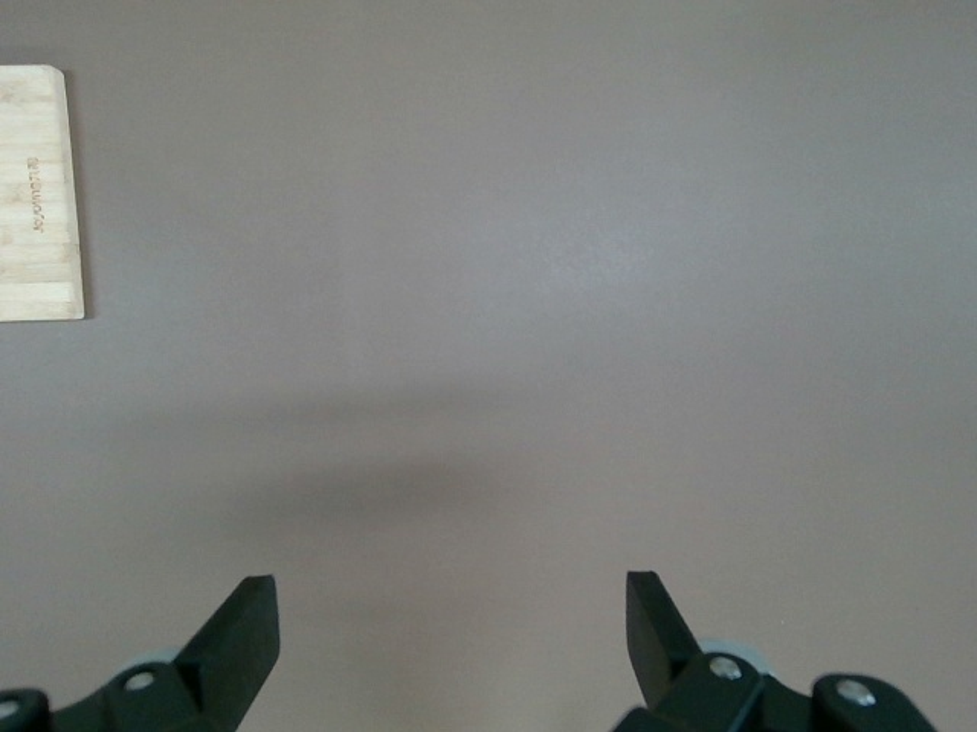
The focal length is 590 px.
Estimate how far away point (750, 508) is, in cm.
60.5
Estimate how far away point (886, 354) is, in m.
0.590
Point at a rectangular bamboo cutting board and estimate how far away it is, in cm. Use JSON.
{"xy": [38, 214], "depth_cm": 56.9}
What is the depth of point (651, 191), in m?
0.578
